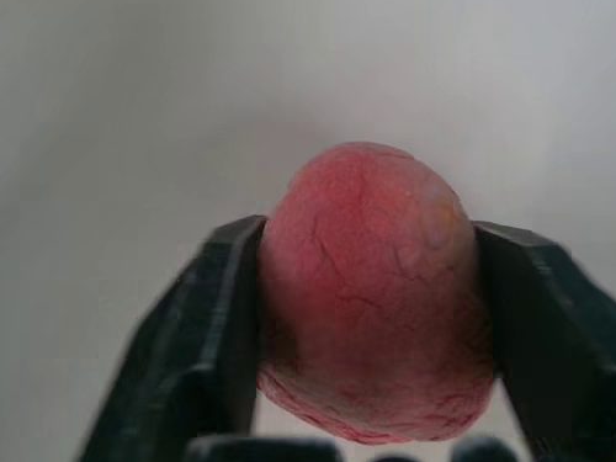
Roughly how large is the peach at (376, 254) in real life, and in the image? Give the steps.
Actual span ≈ 5.1 cm
Opposite edges: (376, 144), (376, 442)
Apparent span = 442 − 144 = 298 px
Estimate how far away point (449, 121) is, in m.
0.146
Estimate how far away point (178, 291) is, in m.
0.068
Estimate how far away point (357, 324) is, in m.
0.073
